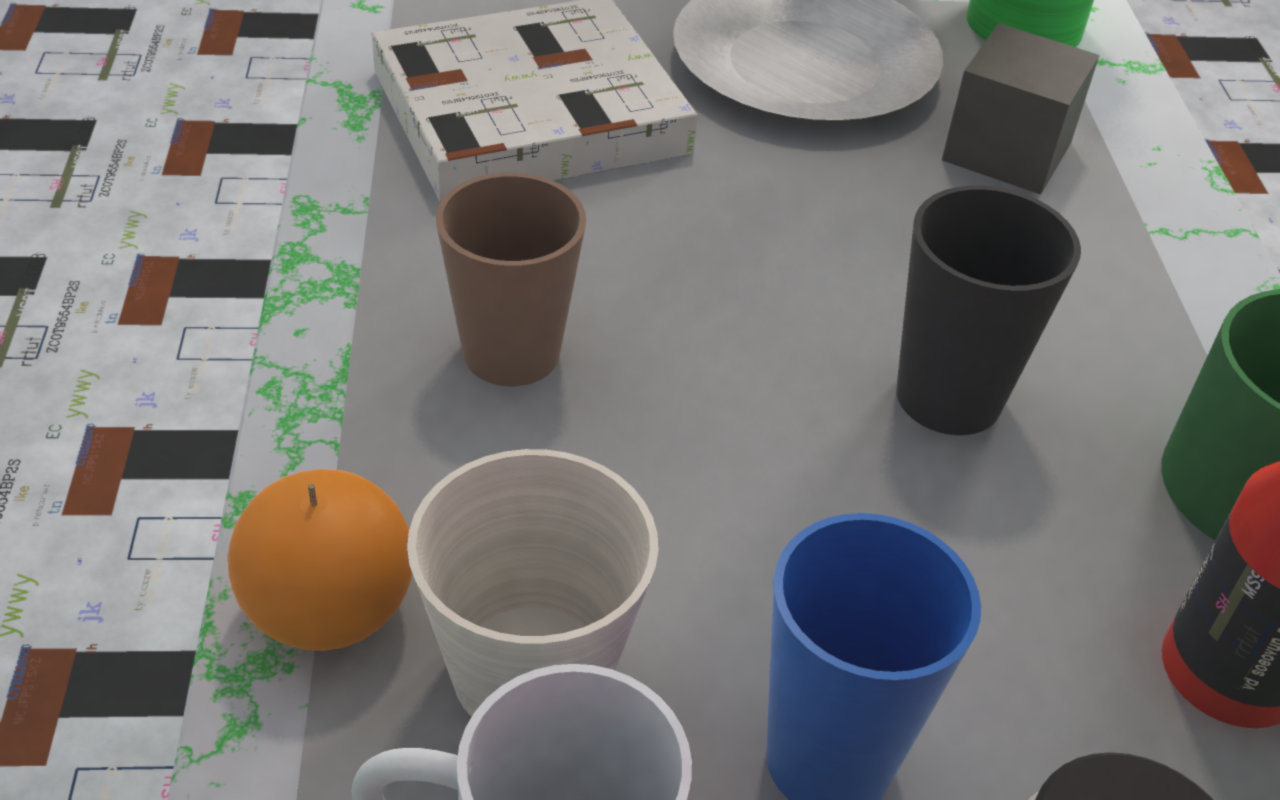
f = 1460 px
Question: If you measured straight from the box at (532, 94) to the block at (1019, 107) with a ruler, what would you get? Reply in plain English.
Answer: Somewhere around 26.6 cm.

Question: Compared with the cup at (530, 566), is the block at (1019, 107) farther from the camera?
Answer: yes

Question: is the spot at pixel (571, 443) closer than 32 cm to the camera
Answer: no

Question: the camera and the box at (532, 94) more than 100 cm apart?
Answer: no

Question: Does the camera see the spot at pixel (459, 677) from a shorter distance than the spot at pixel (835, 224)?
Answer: yes

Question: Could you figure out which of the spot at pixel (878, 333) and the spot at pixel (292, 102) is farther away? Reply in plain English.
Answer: The spot at pixel (292, 102) is the farther one.

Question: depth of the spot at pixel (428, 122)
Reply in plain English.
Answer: Looks like 78.4 cm.

